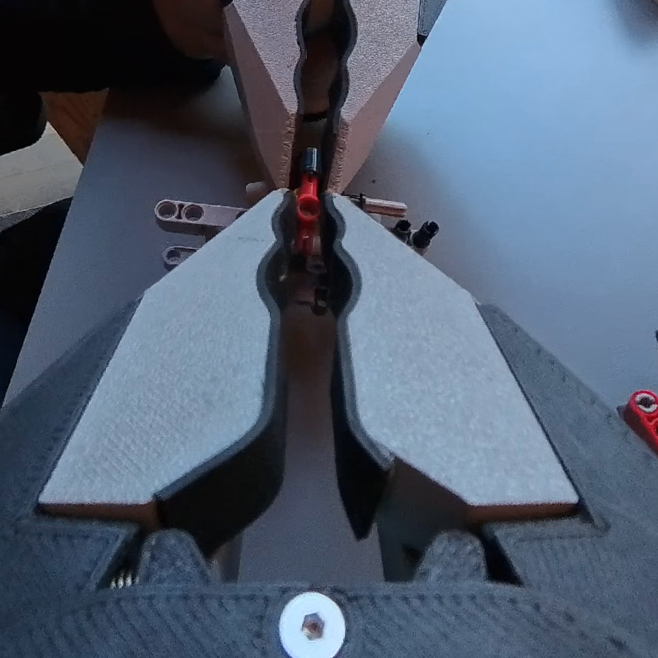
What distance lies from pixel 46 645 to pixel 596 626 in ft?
0.162

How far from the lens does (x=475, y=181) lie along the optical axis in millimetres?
240

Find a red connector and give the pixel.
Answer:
[305,210]

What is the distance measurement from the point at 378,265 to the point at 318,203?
0.147 feet

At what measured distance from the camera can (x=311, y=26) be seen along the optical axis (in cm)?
20.8

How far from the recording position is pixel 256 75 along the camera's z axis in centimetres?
15.3

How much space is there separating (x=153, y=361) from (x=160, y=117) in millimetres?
293

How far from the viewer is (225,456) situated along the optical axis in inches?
2.82

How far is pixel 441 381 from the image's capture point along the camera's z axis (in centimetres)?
8.3

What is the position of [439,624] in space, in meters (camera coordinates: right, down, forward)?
(0.010, 0.026, 0.055)

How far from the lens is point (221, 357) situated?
3.36 inches

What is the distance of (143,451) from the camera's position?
2.84 inches

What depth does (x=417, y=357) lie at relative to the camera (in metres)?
0.087

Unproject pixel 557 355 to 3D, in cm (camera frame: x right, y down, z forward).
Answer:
(7.7, 0.7, 19.3)
